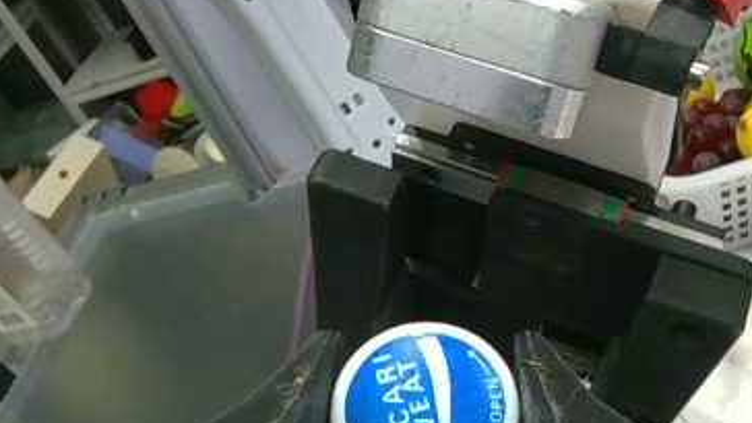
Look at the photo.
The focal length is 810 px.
### So how far away from us is the cap seen at x=424, y=403 in this picture (cm)? Digits only.
12.3

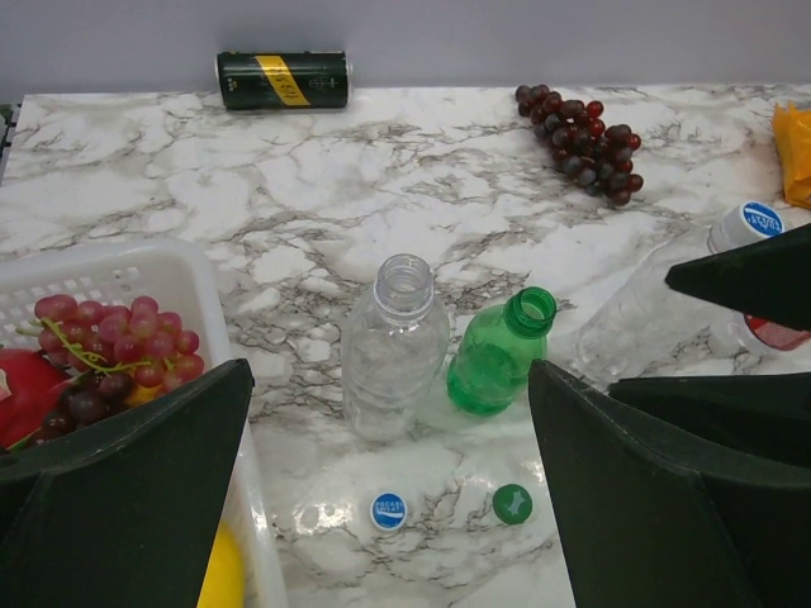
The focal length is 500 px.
### So how far away from us is the green cap seen at x=511, y=499 in this picture (cm)? Digits only.
38.8

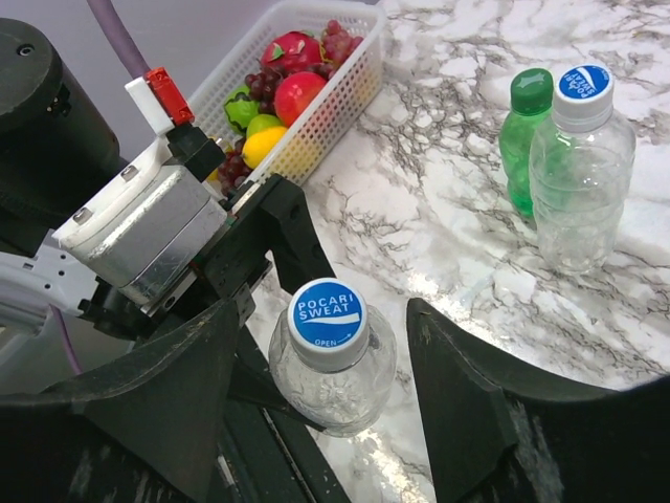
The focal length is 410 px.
### So how far away from us is the cap seen at x=329, y=330 in this picture (cm)? Digits only.
14.3

